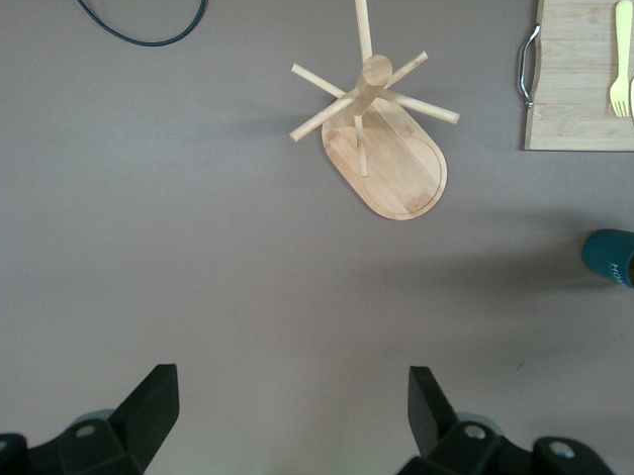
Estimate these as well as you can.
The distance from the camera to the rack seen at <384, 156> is 59.8 cm.
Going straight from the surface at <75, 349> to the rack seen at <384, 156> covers 60.8 cm.
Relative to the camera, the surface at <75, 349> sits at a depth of 66.3 cm.
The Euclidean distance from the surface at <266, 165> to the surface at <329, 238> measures 15.1 cm.
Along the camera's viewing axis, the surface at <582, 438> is 68.0 cm out.
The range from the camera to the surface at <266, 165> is 61.1 cm.
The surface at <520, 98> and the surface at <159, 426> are 64.5 cm apart.
